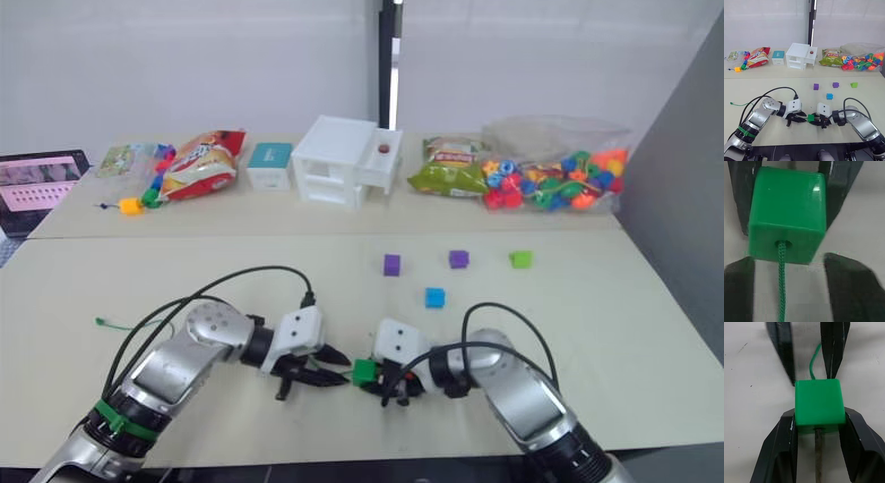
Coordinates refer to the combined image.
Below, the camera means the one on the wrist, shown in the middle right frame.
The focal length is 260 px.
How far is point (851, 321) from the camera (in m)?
0.069
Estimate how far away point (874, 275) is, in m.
0.077
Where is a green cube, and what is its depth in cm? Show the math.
Location: (788, 215)
Edge pixels: (750, 212), (826, 220)
Span in the image = sqrt((826 - 750)^2 + (220 - 212)^2) = 76 px
True span: about 2.8 cm
Depth = focal length * true span / span in the image = 260 * 2.8 / 76 = 9.6 cm
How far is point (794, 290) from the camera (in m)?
0.108
